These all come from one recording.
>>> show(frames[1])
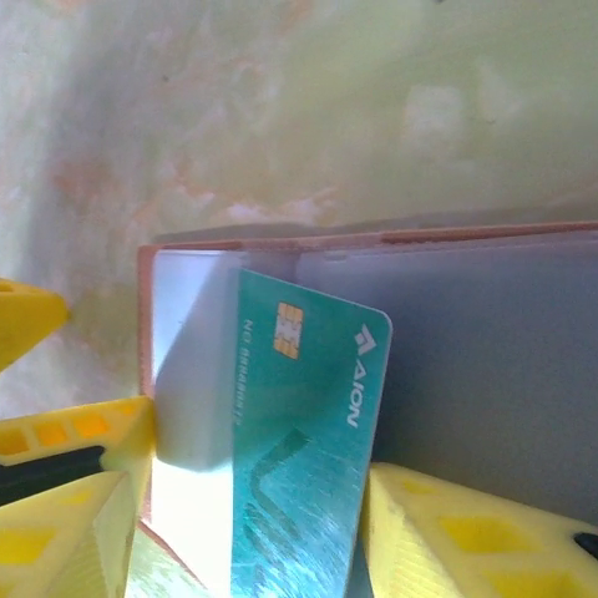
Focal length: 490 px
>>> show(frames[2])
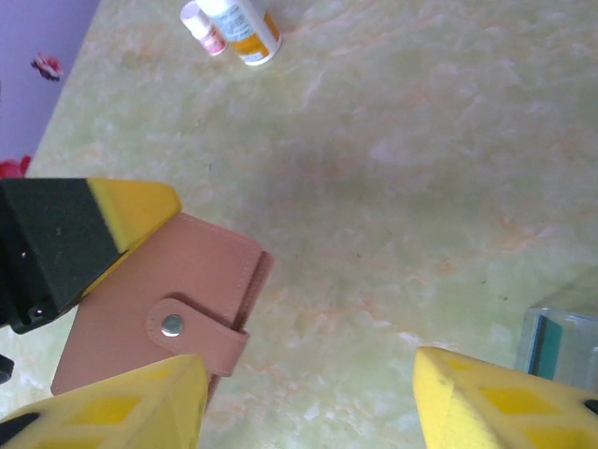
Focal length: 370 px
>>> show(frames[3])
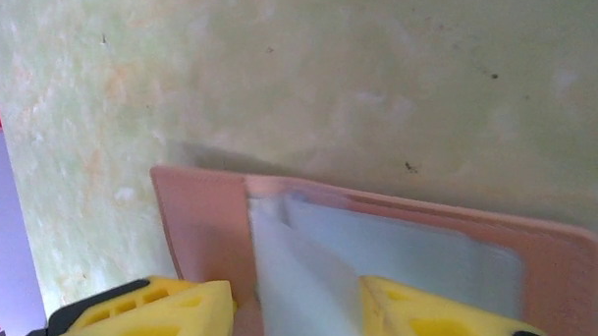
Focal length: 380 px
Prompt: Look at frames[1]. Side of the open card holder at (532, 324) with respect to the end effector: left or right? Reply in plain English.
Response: Confirmed: right.

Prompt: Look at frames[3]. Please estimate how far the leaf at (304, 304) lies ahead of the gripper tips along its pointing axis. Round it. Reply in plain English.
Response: Roughly 0.03 m ahead of the tips.

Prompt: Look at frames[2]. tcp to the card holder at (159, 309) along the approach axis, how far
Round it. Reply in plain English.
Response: 0.07 m in the pointing direction.

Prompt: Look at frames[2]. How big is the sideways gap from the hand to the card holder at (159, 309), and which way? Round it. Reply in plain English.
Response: For the card holder at (159, 309): 0.07 m to the left.

